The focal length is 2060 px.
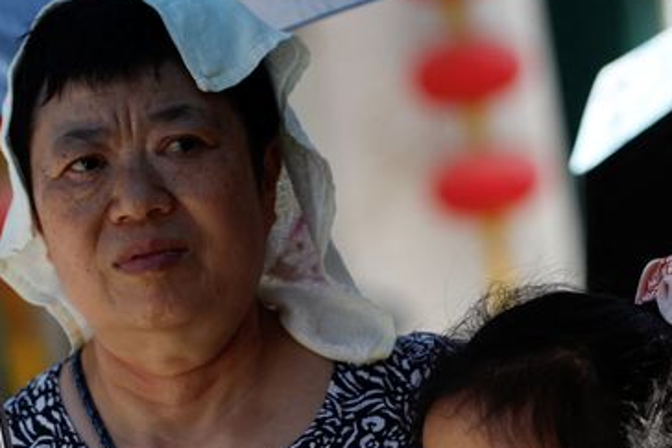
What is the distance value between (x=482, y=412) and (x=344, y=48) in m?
8.72

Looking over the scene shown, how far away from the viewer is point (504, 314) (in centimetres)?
258

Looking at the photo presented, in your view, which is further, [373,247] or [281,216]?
[373,247]

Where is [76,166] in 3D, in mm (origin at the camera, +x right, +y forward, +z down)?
(-345, 2724, -76)

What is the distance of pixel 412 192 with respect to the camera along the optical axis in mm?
11328

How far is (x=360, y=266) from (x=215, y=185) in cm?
844

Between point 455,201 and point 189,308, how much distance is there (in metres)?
8.77

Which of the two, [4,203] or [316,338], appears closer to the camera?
[316,338]

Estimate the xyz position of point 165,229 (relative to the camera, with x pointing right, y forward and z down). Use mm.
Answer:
(-223, 2680, 7)

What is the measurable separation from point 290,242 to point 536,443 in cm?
68

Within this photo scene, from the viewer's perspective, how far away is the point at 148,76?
107 inches

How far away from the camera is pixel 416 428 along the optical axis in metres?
2.61

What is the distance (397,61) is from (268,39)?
8.51m

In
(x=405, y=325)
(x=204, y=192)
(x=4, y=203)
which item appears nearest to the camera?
(x=204, y=192)

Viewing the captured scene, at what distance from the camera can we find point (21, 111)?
2823 mm

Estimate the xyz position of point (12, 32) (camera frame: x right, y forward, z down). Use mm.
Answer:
(-539, 3406, -320)

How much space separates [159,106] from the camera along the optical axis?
8.90 feet

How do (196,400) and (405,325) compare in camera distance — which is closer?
(196,400)

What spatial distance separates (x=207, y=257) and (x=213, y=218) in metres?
0.05

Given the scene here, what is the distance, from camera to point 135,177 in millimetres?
2672

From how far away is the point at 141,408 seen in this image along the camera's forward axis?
2845mm

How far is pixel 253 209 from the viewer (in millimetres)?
2778

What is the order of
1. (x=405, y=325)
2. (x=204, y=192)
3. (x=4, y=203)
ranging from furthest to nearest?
(x=405, y=325)
(x=4, y=203)
(x=204, y=192)
